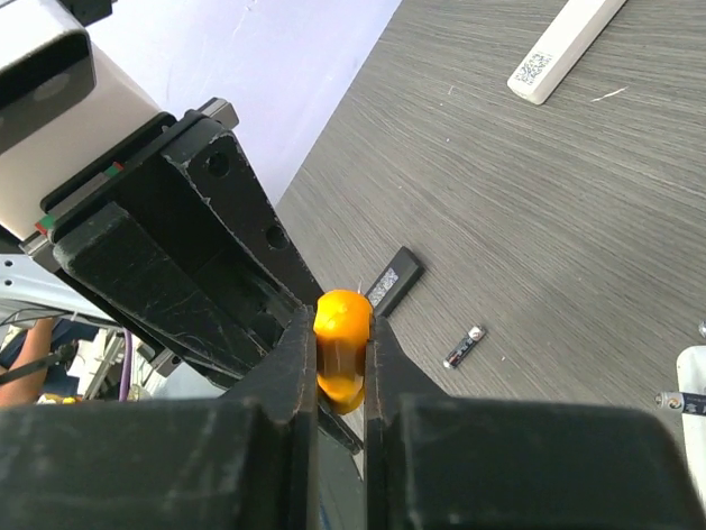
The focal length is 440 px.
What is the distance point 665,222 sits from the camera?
269mm

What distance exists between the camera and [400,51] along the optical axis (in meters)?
0.59

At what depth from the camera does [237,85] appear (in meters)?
0.69

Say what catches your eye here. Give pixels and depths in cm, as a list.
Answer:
- barcode label (533,70): 36.7 cm

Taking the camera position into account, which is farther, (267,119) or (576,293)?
(267,119)

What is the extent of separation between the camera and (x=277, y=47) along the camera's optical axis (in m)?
0.68

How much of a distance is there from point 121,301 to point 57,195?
0.04 meters

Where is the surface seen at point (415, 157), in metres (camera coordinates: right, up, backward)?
(0.070, 0.119, -0.488)

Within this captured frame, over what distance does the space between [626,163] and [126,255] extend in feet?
1.03

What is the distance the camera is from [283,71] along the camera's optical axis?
27.48 inches

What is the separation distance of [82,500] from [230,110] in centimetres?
14.8

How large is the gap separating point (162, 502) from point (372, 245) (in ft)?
1.54

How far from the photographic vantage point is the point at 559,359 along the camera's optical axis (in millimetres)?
292

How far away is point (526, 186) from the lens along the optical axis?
35.8 cm

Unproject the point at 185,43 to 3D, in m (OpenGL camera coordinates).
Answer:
(-0.243, 0.323, -0.634)

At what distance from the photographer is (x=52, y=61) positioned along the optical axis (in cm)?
10.5

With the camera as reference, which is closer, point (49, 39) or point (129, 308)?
point (49, 39)

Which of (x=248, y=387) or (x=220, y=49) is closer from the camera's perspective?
(x=248, y=387)
